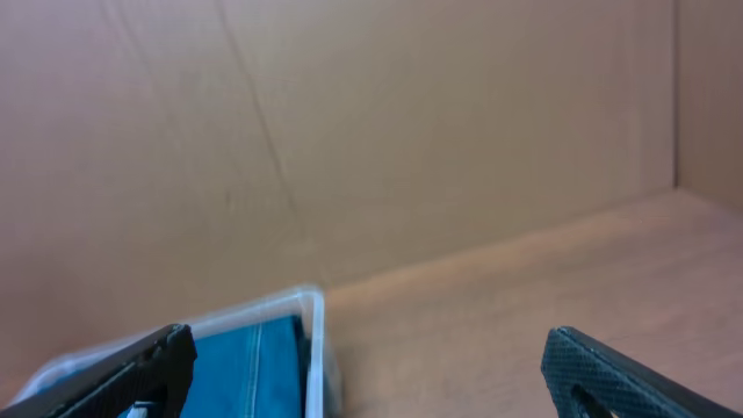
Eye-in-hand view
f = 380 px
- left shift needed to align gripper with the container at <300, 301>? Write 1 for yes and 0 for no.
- 1
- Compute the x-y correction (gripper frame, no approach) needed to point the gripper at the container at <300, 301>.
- left by 8.9 centimetres, down by 23.8 centimetres
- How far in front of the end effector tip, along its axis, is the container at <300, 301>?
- 31.7 centimetres
